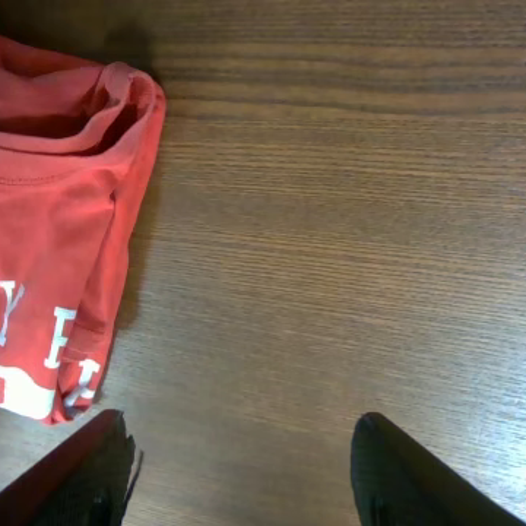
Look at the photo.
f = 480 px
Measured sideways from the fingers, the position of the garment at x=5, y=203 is 0.125 meters left.
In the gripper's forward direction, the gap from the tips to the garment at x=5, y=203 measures 0.166 meters.
